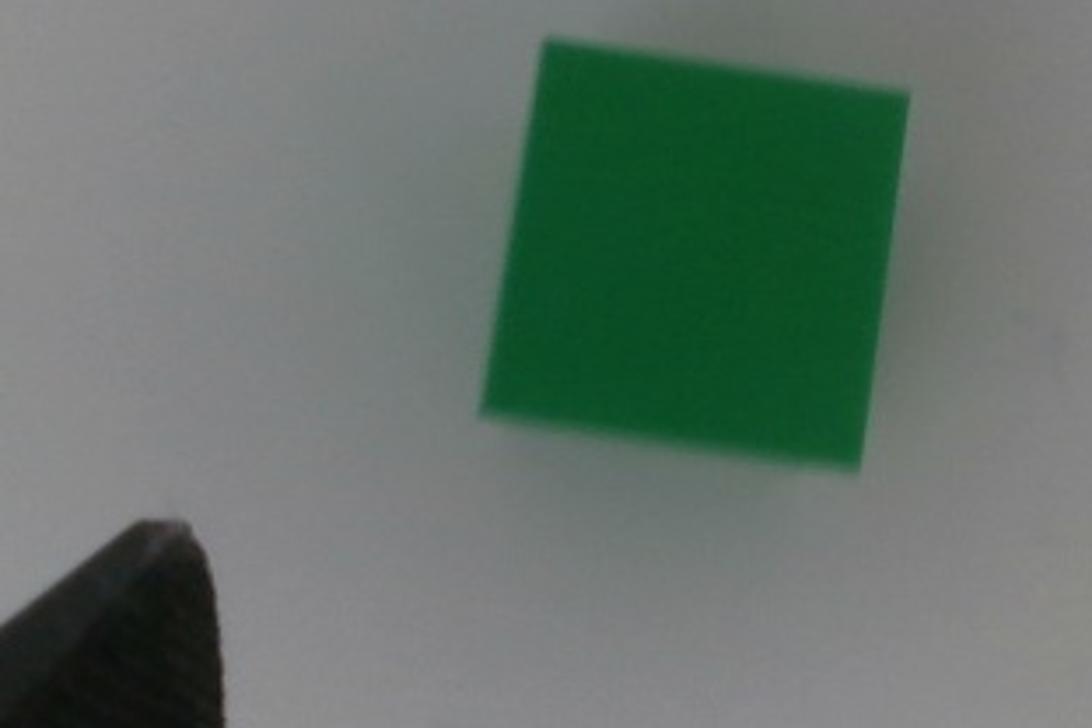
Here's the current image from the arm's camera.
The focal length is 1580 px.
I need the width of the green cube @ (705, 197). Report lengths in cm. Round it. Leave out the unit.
5
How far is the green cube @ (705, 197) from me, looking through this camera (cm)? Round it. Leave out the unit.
22
